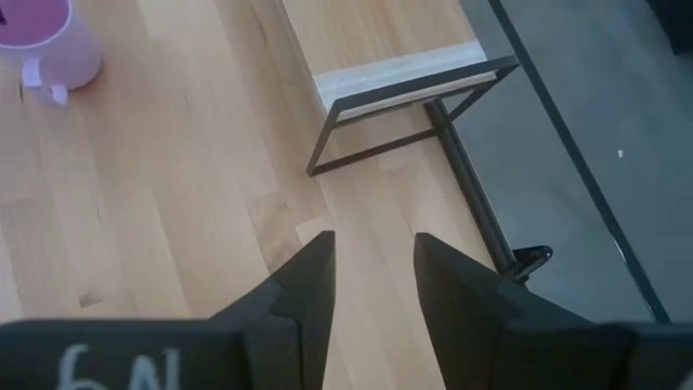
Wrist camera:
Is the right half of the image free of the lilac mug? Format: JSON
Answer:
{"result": "yes"}
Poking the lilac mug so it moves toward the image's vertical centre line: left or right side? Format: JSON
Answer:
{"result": "left"}
